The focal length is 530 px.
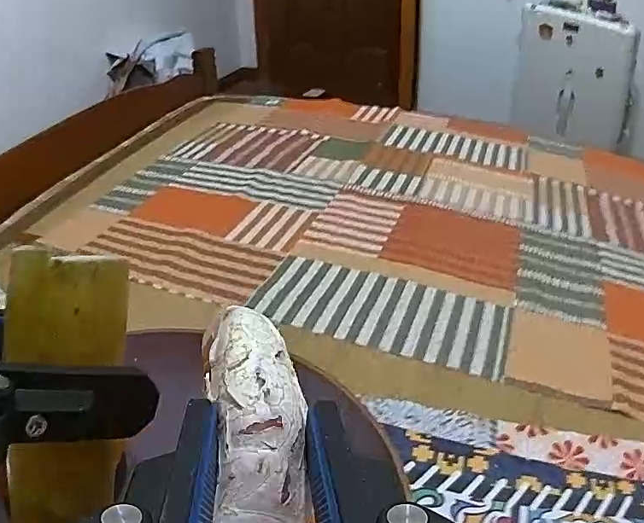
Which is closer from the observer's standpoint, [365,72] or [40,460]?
[40,460]

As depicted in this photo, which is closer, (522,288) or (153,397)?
(153,397)

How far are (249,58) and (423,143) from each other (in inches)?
80.00

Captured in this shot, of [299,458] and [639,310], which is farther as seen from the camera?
[639,310]

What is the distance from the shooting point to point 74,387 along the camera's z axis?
0.107m

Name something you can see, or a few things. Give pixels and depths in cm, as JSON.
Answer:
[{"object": "pale pink-white fruit wedge", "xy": [259, 476], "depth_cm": 10.5}]

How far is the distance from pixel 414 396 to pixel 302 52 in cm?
249.1

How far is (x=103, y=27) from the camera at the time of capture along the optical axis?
5.586 ft

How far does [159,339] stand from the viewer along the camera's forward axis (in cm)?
24.1

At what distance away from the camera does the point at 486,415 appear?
0.469 metres

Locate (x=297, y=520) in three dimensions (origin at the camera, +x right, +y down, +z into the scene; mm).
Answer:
(-4, 57, 107)

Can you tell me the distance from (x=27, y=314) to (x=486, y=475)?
0.609ft

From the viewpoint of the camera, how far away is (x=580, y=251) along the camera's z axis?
2.346ft

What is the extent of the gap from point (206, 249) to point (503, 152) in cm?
64.8

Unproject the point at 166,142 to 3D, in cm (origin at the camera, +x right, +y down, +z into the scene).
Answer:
(-31.7, -25.2, 104.9)

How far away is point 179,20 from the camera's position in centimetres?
215.6

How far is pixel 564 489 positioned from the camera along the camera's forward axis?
0.195 m

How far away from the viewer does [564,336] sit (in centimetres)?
56.0
